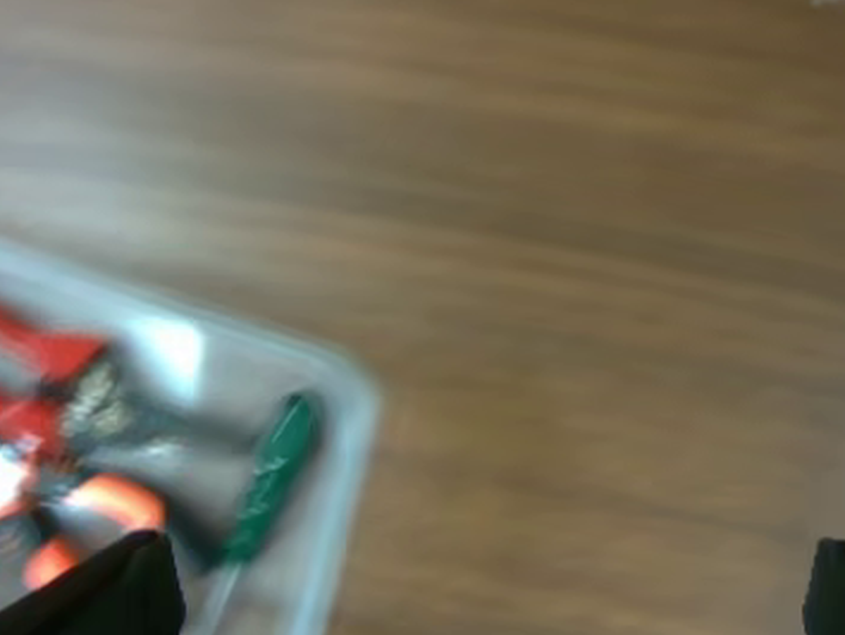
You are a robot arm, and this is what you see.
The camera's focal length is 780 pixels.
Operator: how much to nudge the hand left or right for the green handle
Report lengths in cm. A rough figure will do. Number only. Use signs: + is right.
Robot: -9
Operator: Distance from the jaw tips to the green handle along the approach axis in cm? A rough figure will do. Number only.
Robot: 19
